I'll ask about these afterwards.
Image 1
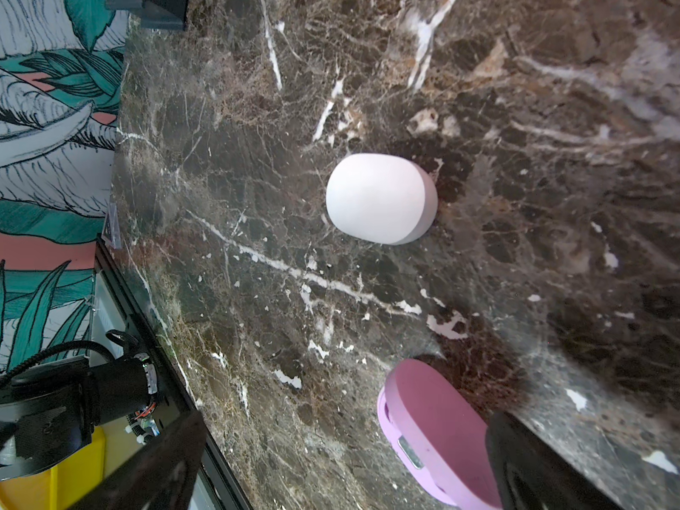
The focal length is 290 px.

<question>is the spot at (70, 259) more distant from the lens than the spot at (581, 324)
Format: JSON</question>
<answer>{"estimate": true}</answer>
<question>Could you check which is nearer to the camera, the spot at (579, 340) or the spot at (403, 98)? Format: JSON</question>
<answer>{"estimate": "spot at (579, 340)"}</answer>
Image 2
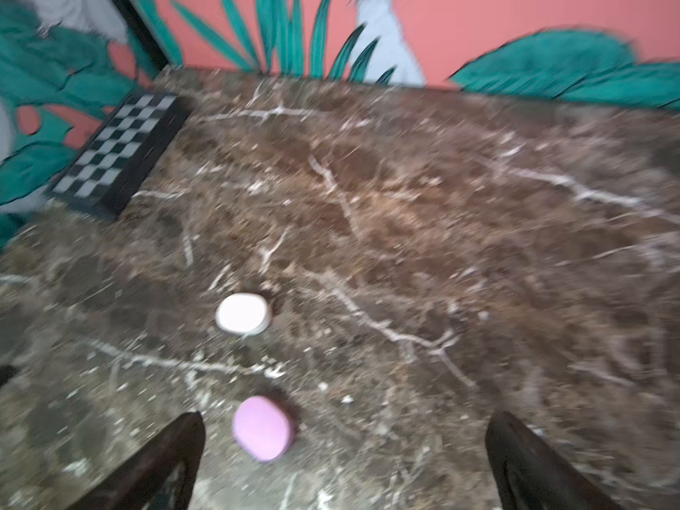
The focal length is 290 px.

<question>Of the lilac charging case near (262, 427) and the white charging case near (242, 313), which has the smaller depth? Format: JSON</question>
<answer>{"estimate": "lilac charging case"}</answer>
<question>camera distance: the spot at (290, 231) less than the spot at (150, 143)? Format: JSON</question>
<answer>{"estimate": true}</answer>
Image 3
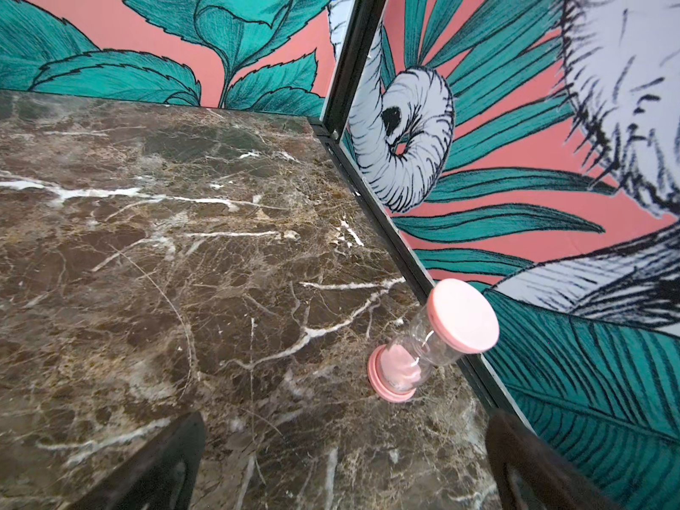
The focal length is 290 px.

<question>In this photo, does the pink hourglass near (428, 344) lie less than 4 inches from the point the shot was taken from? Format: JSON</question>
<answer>{"estimate": false}</answer>
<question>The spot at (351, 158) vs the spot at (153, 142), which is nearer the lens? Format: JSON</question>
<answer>{"estimate": "spot at (153, 142)"}</answer>
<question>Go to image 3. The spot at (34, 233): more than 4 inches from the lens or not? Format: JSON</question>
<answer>{"estimate": true}</answer>
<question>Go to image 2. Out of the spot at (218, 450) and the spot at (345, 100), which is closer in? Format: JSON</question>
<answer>{"estimate": "spot at (218, 450)"}</answer>
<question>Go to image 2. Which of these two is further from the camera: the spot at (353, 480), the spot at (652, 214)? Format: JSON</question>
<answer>{"estimate": "spot at (652, 214)"}</answer>
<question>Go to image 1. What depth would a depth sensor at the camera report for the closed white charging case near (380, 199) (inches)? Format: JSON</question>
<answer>{"estimate_in": 5.5}</answer>
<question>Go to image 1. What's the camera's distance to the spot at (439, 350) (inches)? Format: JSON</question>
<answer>{"estimate_in": 5.9}</answer>
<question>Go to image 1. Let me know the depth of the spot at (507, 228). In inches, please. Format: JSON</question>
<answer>{"estimate_in": 5.1}</answer>
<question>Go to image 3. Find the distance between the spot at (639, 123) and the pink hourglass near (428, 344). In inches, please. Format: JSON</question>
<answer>{"estimate_in": 8.4}</answer>
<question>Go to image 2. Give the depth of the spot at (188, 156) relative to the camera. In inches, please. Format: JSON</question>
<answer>{"estimate_in": 20.2}</answer>
